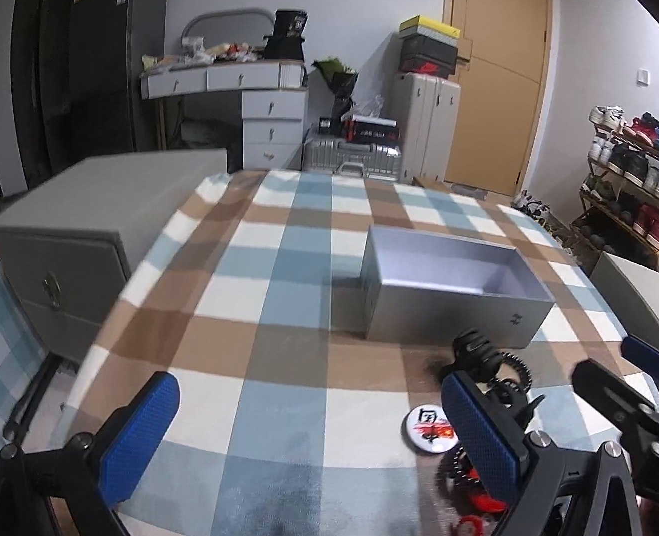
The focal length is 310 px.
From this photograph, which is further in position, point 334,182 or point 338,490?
point 334,182

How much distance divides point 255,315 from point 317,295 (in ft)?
0.22

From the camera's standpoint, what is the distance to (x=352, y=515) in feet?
0.47

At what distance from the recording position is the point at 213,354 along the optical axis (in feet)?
0.77

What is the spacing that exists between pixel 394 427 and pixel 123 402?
0.673 ft

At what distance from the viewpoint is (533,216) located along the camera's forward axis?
1.63 m

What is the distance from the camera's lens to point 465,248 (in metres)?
0.32

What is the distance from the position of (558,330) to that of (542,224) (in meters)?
1.55

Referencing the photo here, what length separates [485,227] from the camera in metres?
0.52

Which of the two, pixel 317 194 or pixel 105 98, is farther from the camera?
pixel 105 98

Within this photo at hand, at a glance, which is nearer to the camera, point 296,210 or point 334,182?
point 296,210

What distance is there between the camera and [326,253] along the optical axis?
0.38 m

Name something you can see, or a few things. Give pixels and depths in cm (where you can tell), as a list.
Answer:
- checked cloth (280, 266): 34.5 cm
- bead ring (452, 467)
- round white badge (430, 429): 19.0 cm
- grey rectangular box (450, 304): 23.9 cm

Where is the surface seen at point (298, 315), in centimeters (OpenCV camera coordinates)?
(-2.9, 4.4, 28.5)

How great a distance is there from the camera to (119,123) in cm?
140.0

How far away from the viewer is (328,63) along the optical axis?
1.51m

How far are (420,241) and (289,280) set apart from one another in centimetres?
14.5

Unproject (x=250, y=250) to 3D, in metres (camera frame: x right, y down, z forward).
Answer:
(-0.095, -0.021, 0.365)
